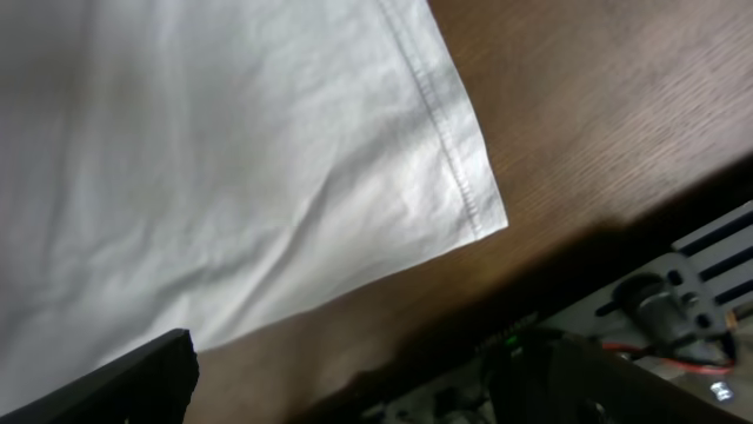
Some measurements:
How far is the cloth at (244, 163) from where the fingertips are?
Approximately 16.1 centimetres.
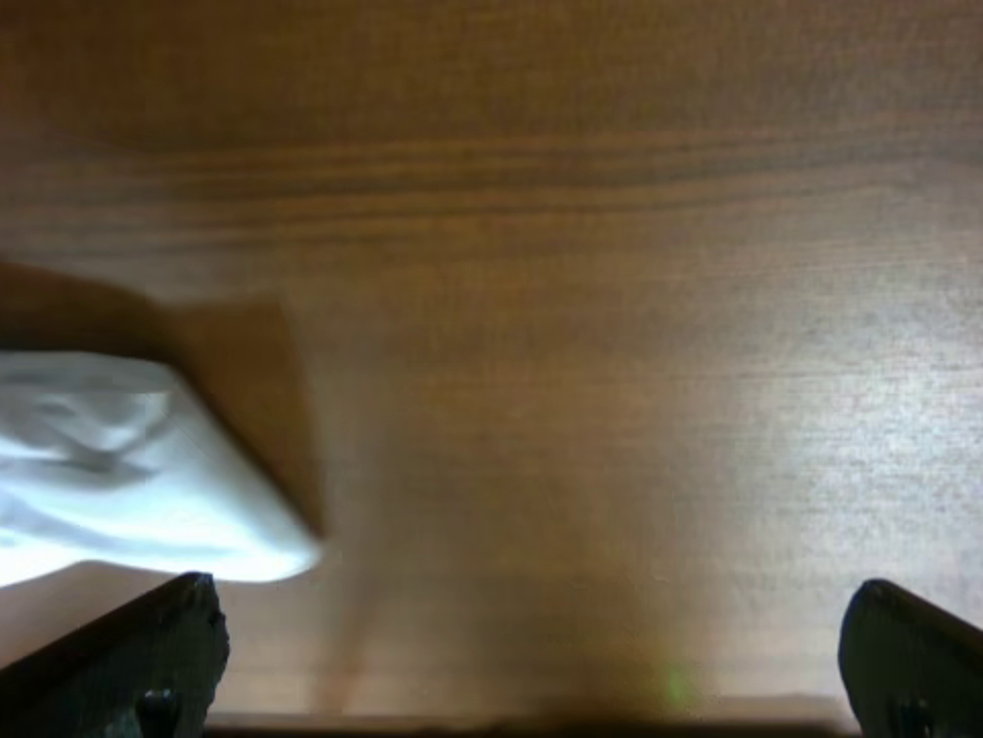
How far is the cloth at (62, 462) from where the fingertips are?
Approximately 29.2 centimetres.
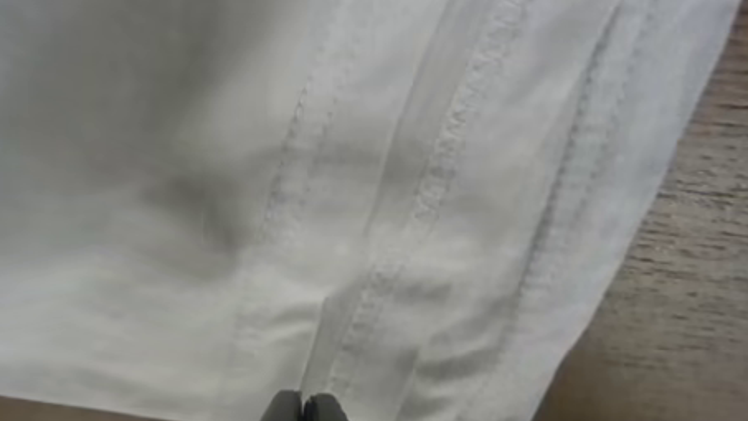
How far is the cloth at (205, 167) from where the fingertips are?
Approximately 5.4 centimetres.
